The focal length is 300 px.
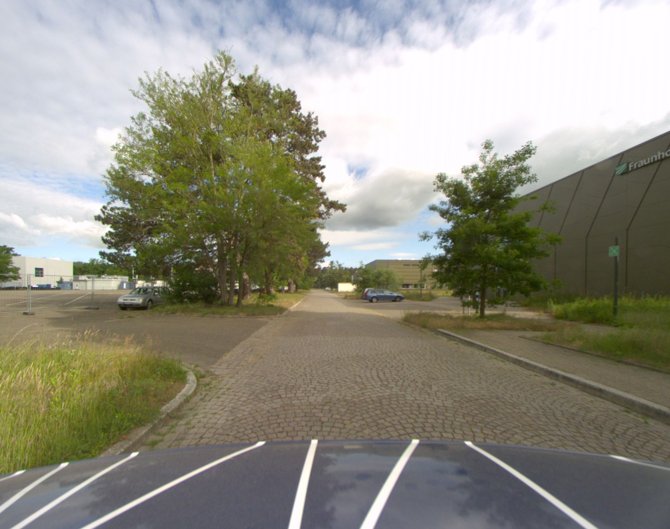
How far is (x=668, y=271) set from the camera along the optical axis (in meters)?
17.7

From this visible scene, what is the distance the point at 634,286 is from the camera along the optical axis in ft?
63.5

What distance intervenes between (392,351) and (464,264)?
770cm

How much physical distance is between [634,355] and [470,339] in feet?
11.8

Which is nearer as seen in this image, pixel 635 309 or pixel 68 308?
pixel 635 309

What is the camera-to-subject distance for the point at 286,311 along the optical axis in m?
18.7

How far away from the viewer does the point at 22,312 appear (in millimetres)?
15365

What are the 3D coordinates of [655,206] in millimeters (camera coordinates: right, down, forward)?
(18153, -3229, 18740)

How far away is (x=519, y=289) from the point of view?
12.1 m

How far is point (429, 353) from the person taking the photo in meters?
7.68

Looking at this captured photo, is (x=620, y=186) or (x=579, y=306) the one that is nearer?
(x=579, y=306)

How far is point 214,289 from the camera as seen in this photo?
18.4 metres

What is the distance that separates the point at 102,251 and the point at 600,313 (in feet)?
94.8

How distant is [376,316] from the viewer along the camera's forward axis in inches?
699

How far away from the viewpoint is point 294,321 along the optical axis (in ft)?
46.5

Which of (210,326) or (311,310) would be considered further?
(311,310)

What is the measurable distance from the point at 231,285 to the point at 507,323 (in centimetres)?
1403

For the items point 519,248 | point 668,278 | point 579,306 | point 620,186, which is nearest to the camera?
point 519,248

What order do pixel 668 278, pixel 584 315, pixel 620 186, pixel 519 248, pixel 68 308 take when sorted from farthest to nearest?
pixel 620 186, pixel 68 308, pixel 668 278, pixel 584 315, pixel 519 248

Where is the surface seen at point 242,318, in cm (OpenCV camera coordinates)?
(-475, 272, 1468)

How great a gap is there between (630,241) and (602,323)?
10.5 meters

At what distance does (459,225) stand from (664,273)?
43.0ft

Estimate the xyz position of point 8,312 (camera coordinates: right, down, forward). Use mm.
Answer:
(-18416, 2668, 15430)
